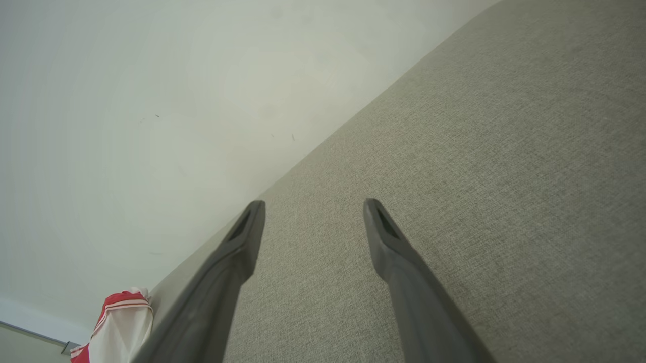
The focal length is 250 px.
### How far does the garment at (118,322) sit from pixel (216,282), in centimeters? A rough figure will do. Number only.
48

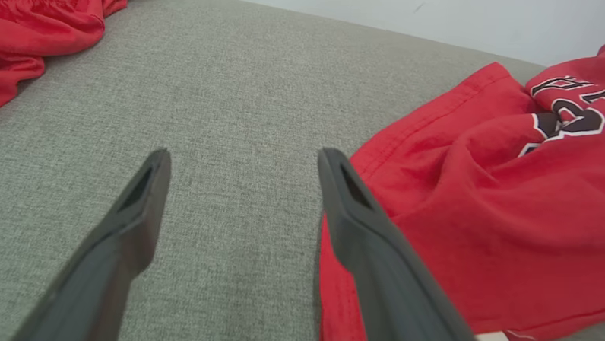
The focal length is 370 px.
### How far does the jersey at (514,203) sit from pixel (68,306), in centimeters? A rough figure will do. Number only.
21

